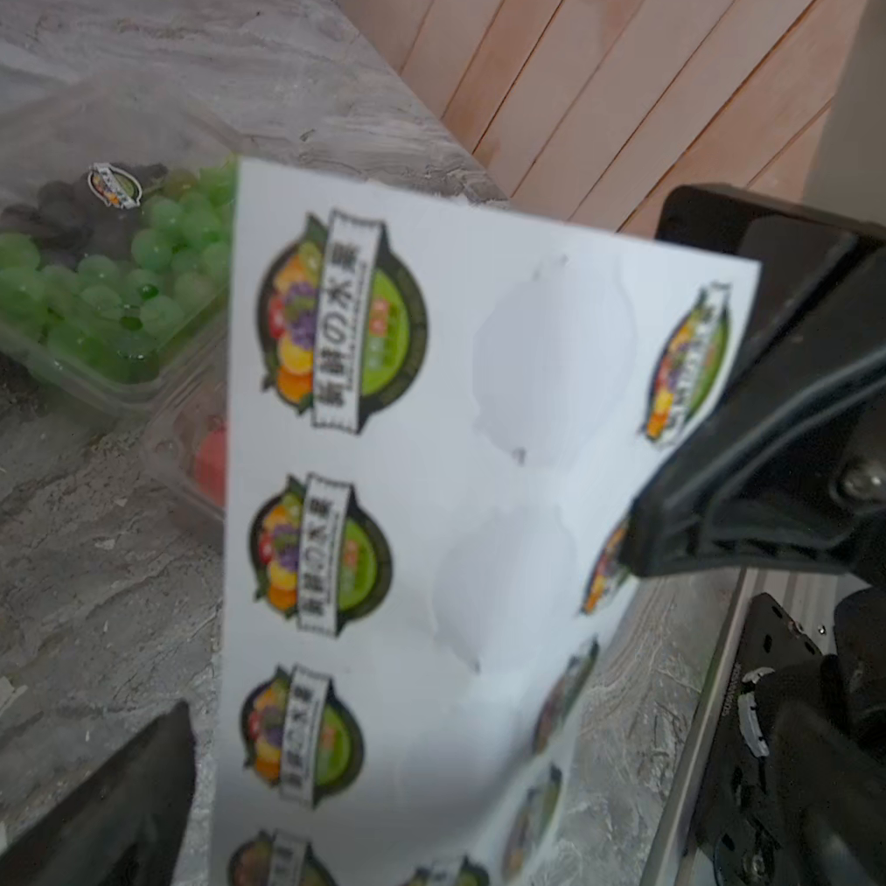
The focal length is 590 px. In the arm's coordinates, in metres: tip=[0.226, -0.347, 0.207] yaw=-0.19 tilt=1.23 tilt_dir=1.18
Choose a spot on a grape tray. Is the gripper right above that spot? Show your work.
Grape tray: pixel (65, 287)
Spot straight below the gripper: (480, 731)
Gap right in the picture: about -0.127 m
Gap up in the picture: about 0.174 m
Picture right, in the arm's axes = (cos(yaw), sin(yaw)) = (cos(-0.19), sin(-0.19)) = (0.982, -0.189)
Picture up, in the arm's axes = (-sin(yaw), cos(yaw)) = (0.189, 0.982)
Move = gap right * picture right + gap up * picture up = -0.127 * (0.982, -0.189) + 0.174 * (0.189, 0.982) = (-0.092, 0.195) m
New position = tip + move = (0.226, -0.347) + (-0.092, 0.195) = (0.134, -0.152) m
Distance to move = sqrt((-0.092)^2 + 0.195^2) = 0.216 m
Lined up (within 0.02 m)? 0.216 >= 0.02, so no
